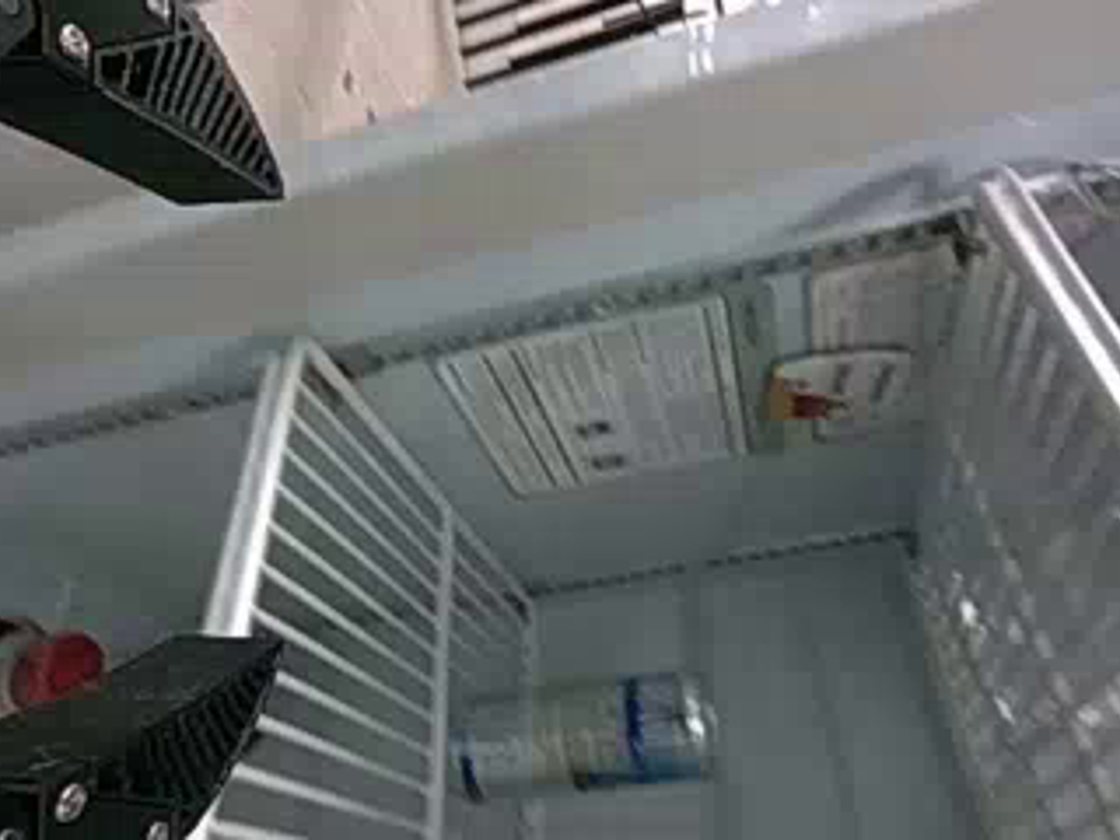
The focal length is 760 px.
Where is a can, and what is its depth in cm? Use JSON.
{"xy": [586, 736], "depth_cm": 36.3}
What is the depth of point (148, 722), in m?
0.133
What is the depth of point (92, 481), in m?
0.435
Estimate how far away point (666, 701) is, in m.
0.361
